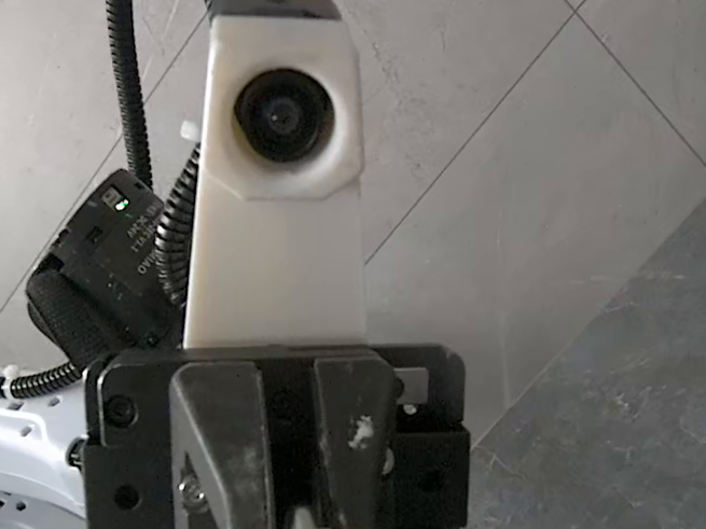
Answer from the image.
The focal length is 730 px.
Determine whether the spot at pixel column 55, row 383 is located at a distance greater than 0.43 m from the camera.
No.
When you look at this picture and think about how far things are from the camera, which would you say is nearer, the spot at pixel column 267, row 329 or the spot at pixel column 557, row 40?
The spot at pixel column 267, row 329.
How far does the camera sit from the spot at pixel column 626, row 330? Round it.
0.61 m.
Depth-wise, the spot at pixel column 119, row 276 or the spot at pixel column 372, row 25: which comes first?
The spot at pixel column 119, row 276.
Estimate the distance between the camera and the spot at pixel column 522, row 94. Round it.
0.72 m.
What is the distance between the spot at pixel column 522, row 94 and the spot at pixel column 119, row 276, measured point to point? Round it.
0.55 m.
